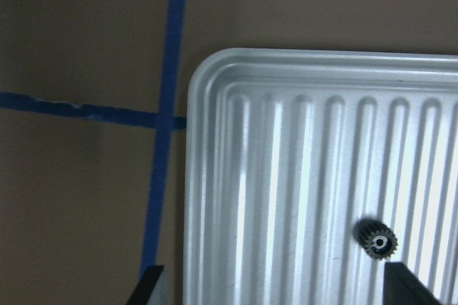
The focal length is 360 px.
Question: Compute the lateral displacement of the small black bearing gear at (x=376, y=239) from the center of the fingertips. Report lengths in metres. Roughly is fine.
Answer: 0.07m to the right

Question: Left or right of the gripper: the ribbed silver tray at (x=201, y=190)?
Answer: left

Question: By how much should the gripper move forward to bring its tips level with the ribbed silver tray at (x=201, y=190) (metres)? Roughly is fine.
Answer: 0.06m

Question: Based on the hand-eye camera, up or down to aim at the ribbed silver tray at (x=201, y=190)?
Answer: up

